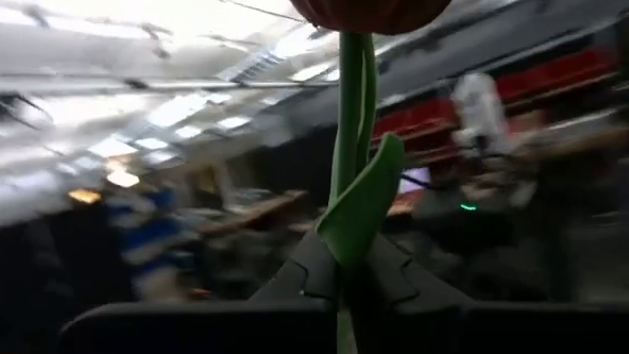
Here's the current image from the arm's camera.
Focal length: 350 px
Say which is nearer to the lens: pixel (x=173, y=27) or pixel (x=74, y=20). Pixel (x=74, y=20)
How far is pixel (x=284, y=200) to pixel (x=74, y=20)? 2.6 m
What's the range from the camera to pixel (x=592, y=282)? 2.2 m
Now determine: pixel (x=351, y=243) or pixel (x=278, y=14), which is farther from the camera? Pixel (x=278, y=14)
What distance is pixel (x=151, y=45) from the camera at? 3.7 m
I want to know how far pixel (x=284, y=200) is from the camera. 3.9 m
